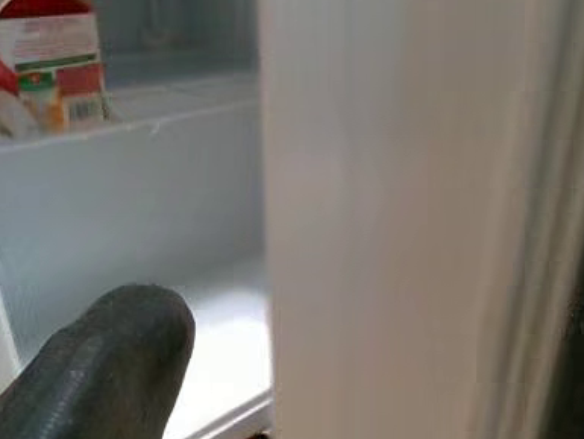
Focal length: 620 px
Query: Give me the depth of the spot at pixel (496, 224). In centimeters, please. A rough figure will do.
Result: Approx. 10 cm.
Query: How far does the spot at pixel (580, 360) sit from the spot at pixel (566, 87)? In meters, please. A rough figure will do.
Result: Approx. 0.04 m.
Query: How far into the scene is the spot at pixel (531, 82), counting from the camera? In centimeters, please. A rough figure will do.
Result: Approx. 9 cm.
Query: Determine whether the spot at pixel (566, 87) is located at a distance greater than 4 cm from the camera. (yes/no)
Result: Yes.
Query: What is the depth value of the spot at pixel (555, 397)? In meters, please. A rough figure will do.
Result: Approx. 0.10 m.
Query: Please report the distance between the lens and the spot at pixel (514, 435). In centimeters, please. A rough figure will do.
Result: Approx. 10 cm.
